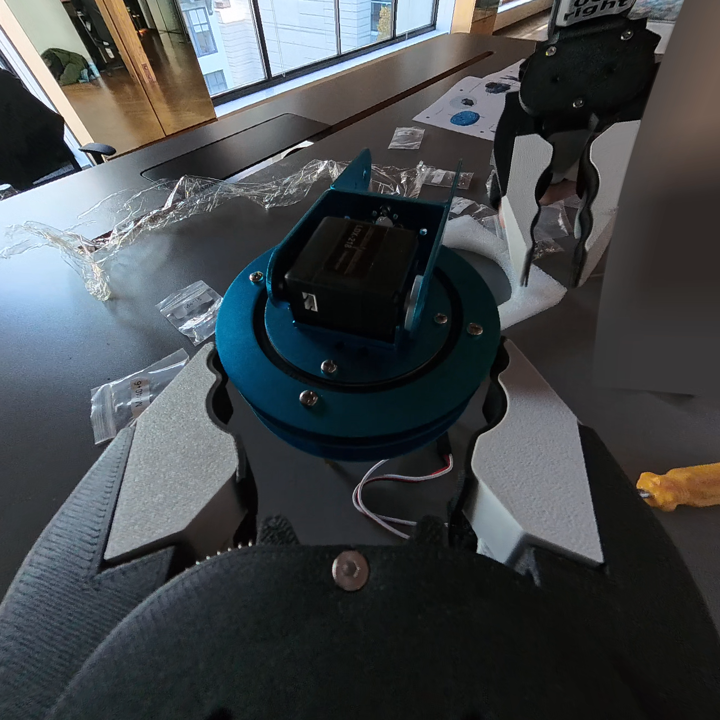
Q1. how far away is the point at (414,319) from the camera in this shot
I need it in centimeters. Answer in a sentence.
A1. Looking through the camera, the point at (414,319) is about 10.5 cm away.

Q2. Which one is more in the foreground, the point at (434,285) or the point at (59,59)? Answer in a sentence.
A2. When the point at (434,285) and the point at (59,59) are compared by distance to the camera, the closer is the point at (434,285).

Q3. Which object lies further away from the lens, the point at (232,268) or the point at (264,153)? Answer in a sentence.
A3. Between the point at (264,153) and the point at (232,268), the one that lies farther from the camera is the point at (264,153).

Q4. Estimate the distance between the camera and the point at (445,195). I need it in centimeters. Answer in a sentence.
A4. Along the camera's viewing axis, the point at (445,195) is 32.8 cm out.

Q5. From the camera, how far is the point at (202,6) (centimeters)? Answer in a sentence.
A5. The point at (202,6) sits 266.8 cm from the camera.

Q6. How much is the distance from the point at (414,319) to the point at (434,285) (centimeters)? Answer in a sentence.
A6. Taking depth into account, the point at (414,319) and the point at (434,285) are 3.9 cm apart.

